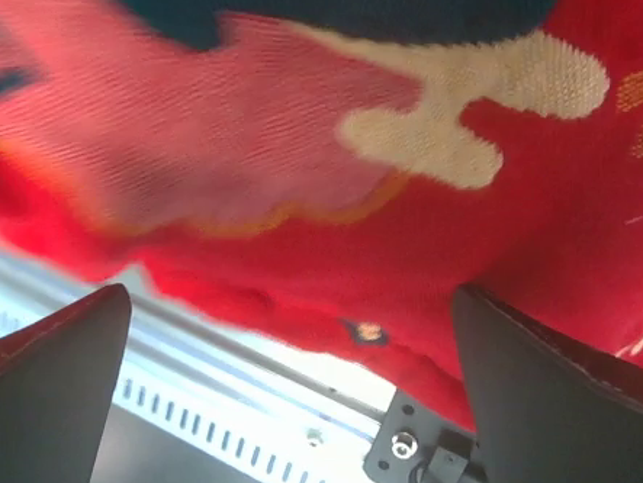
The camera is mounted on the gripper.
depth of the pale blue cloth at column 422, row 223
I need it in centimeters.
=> No pale blue cloth visible
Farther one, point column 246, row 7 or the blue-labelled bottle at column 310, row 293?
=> No blue-labelled bottle in this image
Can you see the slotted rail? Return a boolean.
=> True
